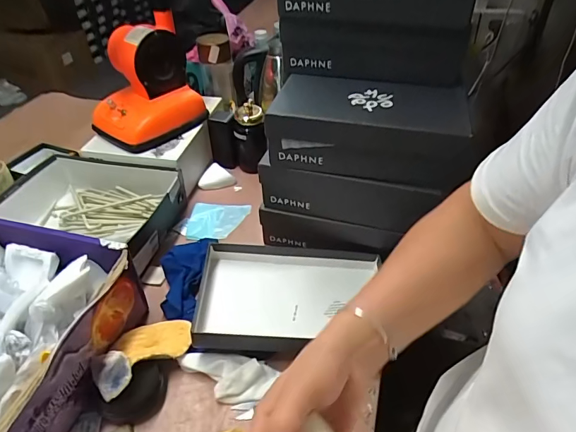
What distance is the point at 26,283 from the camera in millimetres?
628

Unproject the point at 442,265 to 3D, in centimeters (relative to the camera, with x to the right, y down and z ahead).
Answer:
(14.0, 4.4, 37.1)

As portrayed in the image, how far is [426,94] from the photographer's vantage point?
0.653m

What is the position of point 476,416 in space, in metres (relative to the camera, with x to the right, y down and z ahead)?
(0.129, 0.137, 0.280)

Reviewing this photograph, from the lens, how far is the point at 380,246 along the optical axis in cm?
71.2

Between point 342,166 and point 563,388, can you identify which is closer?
point 563,388

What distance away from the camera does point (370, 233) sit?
0.701m

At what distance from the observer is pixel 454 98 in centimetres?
61.8

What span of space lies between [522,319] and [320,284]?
1.692ft

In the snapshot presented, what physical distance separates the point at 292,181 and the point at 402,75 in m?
0.269

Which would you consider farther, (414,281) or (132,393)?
(132,393)

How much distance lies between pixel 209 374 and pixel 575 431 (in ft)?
1.609

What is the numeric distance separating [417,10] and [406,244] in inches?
18.19

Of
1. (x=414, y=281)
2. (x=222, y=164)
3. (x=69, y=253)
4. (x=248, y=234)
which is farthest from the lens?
(x=222, y=164)

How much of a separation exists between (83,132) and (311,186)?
74.9 cm

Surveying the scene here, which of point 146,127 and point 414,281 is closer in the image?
point 414,281

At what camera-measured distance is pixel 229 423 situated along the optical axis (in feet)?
1.840

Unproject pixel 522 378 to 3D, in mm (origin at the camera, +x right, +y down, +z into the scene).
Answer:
(133, 92, 233)

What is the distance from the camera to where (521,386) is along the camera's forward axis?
23.4cm

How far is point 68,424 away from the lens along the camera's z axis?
53.6 centimetres

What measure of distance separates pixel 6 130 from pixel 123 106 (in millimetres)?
460

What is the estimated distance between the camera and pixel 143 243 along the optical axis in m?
0.733

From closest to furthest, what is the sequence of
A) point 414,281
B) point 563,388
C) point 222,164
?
point 563,388
point 414,281
point 222,164
